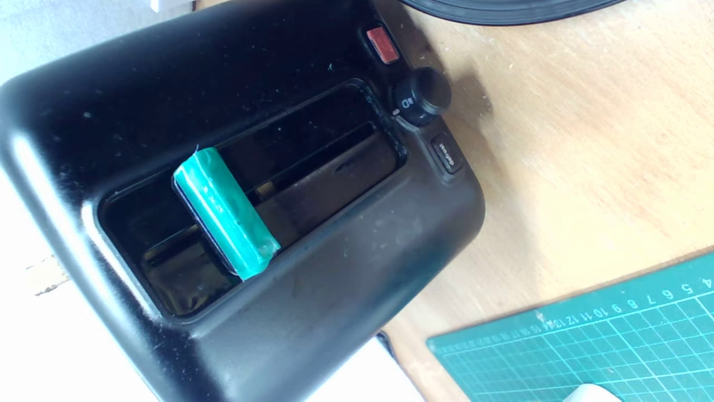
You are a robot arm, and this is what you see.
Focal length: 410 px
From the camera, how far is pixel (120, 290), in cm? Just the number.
13.1
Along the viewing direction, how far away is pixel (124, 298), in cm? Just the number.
13.2
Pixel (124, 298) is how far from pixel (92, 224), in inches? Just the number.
1.0
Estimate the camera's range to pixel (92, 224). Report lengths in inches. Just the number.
5.1
